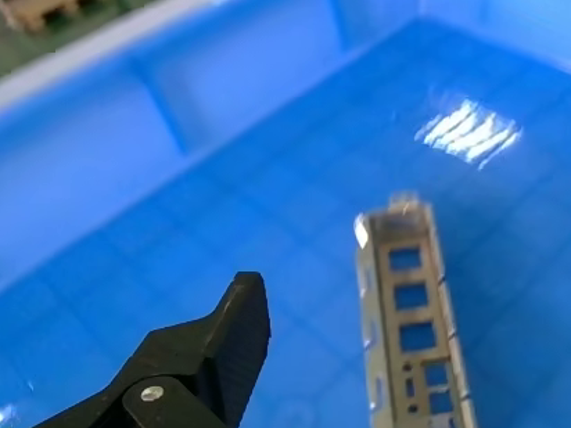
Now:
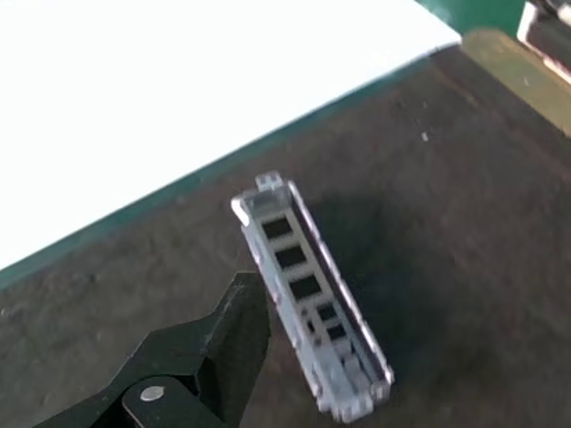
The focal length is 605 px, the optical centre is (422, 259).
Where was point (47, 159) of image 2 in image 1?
out of view
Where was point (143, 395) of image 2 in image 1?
on the gripper
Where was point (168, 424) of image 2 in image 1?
on the gripper
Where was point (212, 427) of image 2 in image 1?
on the gripper
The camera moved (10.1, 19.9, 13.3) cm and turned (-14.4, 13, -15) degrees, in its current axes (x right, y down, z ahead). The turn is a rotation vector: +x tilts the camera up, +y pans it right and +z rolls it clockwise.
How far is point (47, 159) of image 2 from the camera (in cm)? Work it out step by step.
Match in image 1: out of view, so can't triangulate
Depth by eye ≈ 37.8 cm
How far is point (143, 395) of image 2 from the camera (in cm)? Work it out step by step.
Match in image 1: it moves with the camera, so can't triangulate
Depth by eye ≈ 10.4 cm
